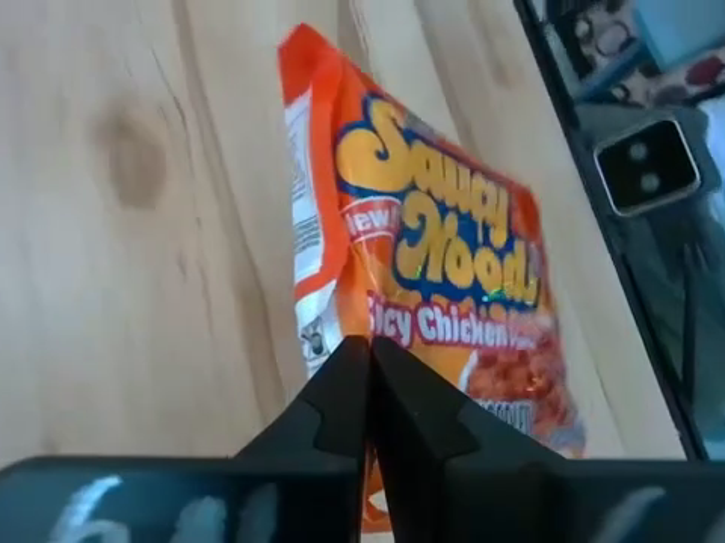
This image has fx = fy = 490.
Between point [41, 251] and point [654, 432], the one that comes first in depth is point [41, 251].
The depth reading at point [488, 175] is 164 mm.
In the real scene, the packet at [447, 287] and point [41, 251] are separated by 113 mm, point to point.
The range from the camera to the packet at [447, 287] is 136 mm.
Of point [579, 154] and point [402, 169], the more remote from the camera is point [579, 154].
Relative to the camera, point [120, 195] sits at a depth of 146 mm.
